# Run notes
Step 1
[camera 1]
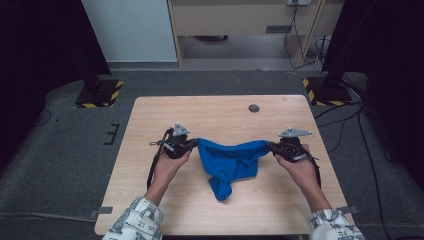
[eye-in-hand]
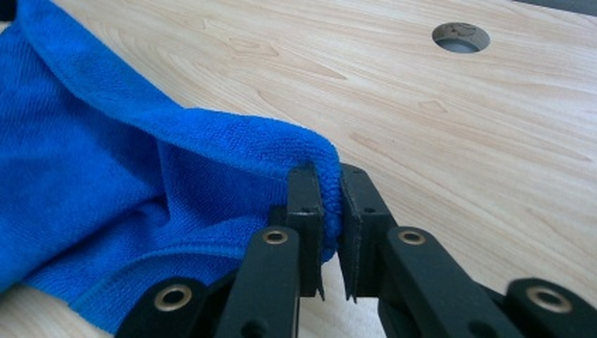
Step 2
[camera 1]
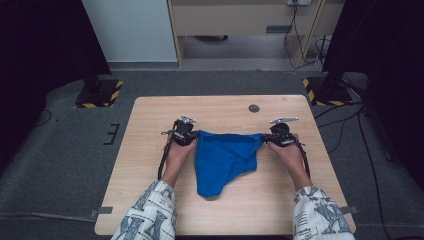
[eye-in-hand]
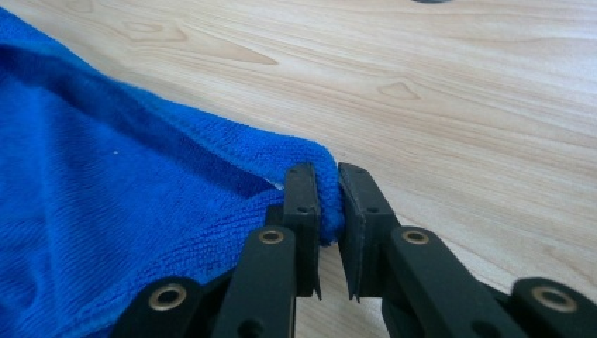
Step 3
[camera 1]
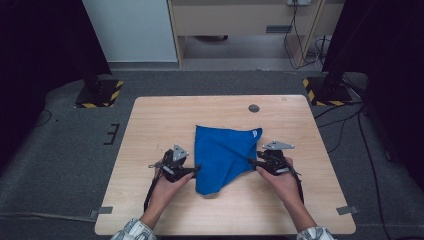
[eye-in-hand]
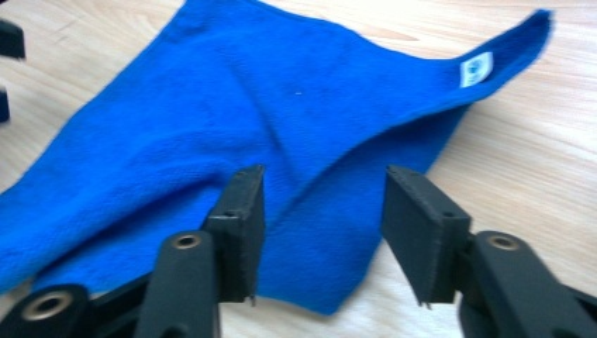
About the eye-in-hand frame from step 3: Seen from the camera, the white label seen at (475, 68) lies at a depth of 7 inches.
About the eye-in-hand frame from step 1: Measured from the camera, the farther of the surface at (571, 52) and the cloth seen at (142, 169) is the surface at (571, 52).
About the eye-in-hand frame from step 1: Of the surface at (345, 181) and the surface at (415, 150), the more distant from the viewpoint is the surface at (415, 150).
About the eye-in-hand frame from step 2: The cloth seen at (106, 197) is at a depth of 6 inches.
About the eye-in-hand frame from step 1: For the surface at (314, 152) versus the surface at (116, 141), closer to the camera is the surface at (314, 152).
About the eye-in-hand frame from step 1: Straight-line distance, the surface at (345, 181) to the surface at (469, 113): 7 inches.
